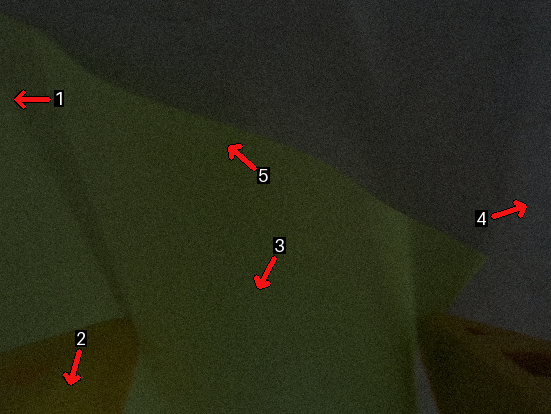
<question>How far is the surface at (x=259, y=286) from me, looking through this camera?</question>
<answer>Approx. 9.2 cm.</answer>
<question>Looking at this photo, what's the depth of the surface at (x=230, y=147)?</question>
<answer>Approx. 8.7 cm.</answer>
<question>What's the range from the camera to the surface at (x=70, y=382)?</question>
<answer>Approx. 6.6 cm.</answer>
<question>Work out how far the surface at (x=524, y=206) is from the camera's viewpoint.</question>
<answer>Approx. 8.0 cm.</answer>
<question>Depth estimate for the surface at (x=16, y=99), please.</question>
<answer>Approx. 9.3 cm.</answer>
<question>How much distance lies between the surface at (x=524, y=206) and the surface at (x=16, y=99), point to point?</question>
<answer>Approx. 13.5 cm.</answer>
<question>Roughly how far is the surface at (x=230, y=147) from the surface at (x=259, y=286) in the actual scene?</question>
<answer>Approx. 3.8 cm.</answer>
